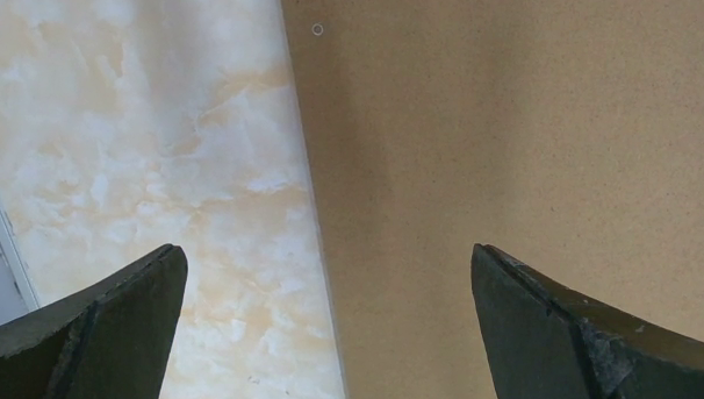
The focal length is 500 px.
the spot at [493, 71] vs the spot at [573, 369] nearer ... spot at [573, 369]
estimated 3D distance, the spot at [493, 71] to the spot at [242, 377] (cm) ... 18.4
depth to the spot at [185, 246] (cm) ... 22.8
spatial distance the spot at [644, 64] to the spot at [573, 369] (cm) ... 13.8
sensor-to-spot at [36, 193] distance (cm) ... 22.7
depth reading for the spot at [242, 377] (cm) ... 25.0
range to the spot at [595, 75] (cm) ... 18.5
